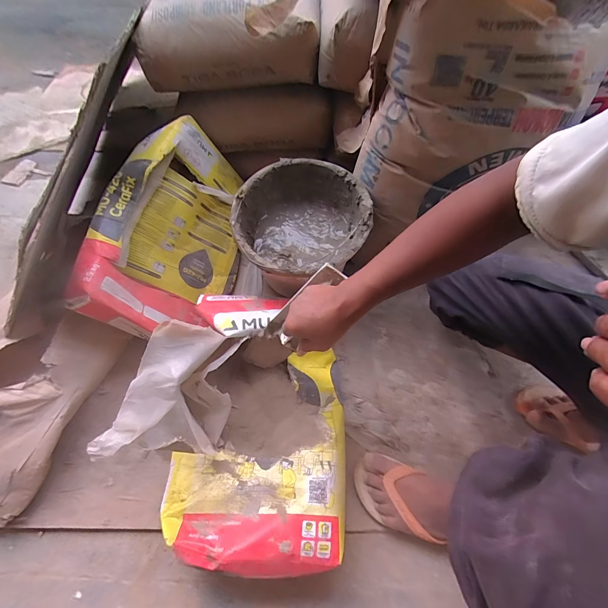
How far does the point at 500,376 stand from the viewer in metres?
0.640

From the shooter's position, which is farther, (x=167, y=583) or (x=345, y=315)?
(x=167, y=583)

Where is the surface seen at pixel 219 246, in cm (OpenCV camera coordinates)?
(-19.7, -13.4, 72.5)

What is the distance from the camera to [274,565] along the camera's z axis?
0.413 m

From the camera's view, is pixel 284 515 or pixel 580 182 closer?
pixel 580 182

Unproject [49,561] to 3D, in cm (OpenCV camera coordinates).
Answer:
(-40.2, 40.7, 49.3)

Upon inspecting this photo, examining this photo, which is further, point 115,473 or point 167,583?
point 115,473

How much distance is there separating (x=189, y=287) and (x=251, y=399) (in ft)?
0.889

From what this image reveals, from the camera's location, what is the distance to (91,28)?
1325mm

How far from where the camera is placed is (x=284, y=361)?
0.610 metres

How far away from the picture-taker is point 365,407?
2.001 ft

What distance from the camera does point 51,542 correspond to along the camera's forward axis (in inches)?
19.83

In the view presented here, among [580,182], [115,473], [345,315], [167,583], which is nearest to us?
[580,182]

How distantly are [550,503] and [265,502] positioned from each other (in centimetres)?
38.0

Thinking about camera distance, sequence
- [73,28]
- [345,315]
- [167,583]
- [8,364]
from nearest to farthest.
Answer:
[345,315], [167,583], [8,364], [73,28]

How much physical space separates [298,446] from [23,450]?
0.443 m

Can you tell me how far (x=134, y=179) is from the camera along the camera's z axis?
593 millimetres

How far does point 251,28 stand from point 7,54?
1.409 m

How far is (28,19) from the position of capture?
137.4 cm

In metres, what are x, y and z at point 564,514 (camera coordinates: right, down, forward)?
(0.141, 0.113, 0.168)

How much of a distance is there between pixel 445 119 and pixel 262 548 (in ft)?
2.223

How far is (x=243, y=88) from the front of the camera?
672 mm

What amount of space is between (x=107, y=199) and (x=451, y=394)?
75.7 centimetres
